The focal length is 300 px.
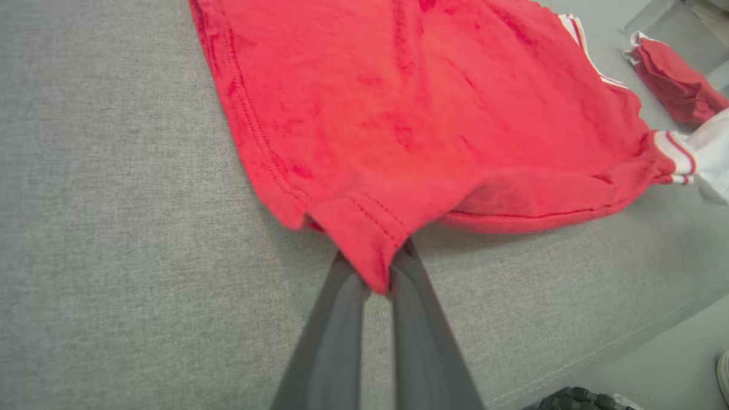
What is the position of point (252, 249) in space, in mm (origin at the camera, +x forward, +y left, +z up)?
(145, 55, -22)

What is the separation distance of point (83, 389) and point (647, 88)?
59.8 cm

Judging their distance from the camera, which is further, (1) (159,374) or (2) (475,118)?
(2) (475,118)

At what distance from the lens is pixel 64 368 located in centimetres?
11.0

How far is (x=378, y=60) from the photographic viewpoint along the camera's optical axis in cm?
21.7

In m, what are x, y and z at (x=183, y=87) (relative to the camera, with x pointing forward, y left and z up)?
(0.165, 0.104, 0.067)

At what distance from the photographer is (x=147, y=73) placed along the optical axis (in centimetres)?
16.2

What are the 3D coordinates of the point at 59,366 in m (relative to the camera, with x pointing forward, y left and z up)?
(0.110, 0.120, -0.064)

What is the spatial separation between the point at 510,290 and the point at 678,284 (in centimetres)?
19.7

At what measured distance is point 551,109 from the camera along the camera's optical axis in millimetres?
262

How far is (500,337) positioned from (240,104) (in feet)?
0.68

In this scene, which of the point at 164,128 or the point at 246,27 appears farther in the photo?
the point at 246,27

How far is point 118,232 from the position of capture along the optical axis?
5.13 inches

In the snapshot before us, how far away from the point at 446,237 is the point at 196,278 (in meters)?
0.14

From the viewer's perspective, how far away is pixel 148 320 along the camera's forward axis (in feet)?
0.41

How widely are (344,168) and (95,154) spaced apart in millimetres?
124

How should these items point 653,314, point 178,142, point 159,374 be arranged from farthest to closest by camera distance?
point 653,314, point 178,142, point 159,374

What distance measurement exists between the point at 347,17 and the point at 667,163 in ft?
0.99

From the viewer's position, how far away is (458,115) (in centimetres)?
22.6

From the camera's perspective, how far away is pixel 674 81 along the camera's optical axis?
33.9cm

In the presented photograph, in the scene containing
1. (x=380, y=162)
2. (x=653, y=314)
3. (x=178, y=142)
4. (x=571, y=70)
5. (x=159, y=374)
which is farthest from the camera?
(x=571, y=70)

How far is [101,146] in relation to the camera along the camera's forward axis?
0.14m
